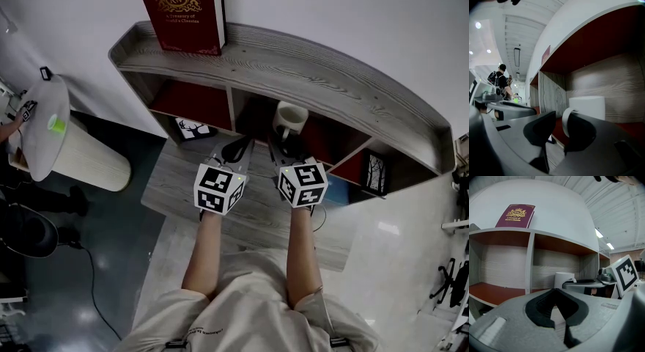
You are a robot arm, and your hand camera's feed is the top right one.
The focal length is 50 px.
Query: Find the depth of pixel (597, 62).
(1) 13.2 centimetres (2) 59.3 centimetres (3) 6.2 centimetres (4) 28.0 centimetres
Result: (1) 13.2 centimetres
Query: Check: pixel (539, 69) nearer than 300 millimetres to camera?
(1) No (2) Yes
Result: (2) Yes
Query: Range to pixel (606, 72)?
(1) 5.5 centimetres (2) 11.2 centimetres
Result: (2) 11.2 centimetres
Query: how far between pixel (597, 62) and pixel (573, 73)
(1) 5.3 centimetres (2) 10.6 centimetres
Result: (2) 10.6 centimetres
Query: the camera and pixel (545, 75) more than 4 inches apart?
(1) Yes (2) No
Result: (1) Yes
